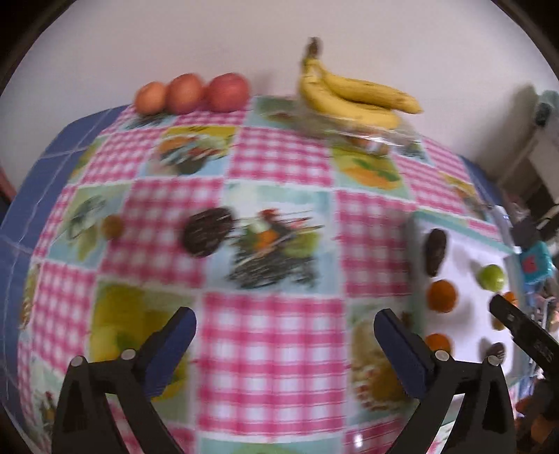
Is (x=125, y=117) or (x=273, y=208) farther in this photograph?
(x=125, y=117)

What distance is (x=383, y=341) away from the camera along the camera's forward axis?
93 millimetres

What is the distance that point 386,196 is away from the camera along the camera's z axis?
0.241m

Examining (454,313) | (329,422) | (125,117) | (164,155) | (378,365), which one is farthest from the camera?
(125,117)

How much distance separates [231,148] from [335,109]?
5.58 inches

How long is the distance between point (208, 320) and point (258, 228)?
0.316 ft

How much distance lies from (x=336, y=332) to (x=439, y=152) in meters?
0.452

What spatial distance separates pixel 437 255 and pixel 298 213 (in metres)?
0.160

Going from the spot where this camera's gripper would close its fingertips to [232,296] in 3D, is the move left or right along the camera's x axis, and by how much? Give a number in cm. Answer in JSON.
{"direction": "left", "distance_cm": 4.1}

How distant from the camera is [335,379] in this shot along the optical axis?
14.9 cm

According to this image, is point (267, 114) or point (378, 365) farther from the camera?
point (267, 114)

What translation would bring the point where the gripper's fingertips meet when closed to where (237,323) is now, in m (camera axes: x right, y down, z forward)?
(-0.037, 0.028, 0.031)

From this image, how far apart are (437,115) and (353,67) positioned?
227 mm

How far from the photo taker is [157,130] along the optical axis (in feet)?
0.865

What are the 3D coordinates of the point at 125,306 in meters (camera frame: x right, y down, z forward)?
(-0.142, 0.055, 0.151)

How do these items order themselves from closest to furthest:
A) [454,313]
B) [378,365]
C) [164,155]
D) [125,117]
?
[378,365] → [454,313] → [164,155] → [125,117]

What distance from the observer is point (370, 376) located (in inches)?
5.98

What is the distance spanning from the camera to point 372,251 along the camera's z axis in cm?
20.8

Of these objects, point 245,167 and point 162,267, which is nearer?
point 162,267

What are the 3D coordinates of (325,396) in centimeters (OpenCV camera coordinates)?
(3.4, 12.4, 14.1)

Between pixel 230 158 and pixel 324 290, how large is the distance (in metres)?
0.185

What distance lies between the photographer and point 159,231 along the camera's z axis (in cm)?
19.0

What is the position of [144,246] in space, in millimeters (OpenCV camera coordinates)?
(-137, 1, 180)

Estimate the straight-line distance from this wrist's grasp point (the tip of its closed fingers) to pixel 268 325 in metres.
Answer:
0.047

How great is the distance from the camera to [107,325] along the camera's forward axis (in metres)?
0.138

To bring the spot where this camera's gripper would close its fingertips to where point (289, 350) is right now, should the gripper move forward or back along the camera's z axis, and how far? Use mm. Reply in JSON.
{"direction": "forward", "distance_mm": 27}

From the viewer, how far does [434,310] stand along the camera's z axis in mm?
173
